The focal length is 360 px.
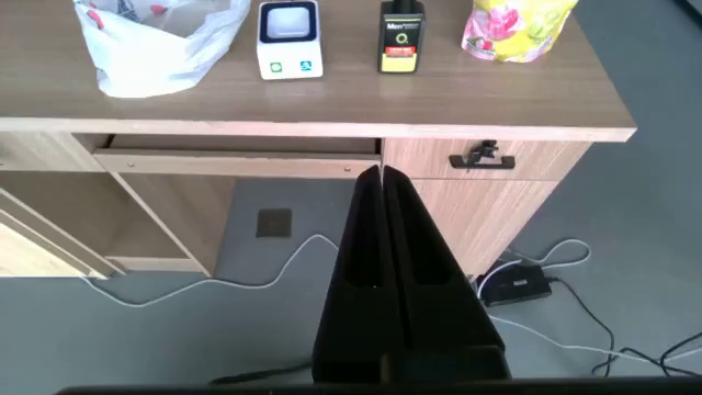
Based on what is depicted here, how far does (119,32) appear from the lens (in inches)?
17.09

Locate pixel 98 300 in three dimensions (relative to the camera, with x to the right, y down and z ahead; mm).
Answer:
(-707, 294, 994)

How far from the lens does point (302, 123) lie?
1.601 ft

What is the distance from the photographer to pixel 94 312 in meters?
0.978

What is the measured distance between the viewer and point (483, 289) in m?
1.035

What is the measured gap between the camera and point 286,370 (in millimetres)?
931

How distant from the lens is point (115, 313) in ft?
3.209

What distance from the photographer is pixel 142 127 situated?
1.596 feet

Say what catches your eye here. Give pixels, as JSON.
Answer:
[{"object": "scanner", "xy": [290, 40]}]

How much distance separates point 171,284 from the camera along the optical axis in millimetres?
1023

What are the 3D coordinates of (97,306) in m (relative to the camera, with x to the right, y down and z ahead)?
(-0.705, 0.309, 0.986)
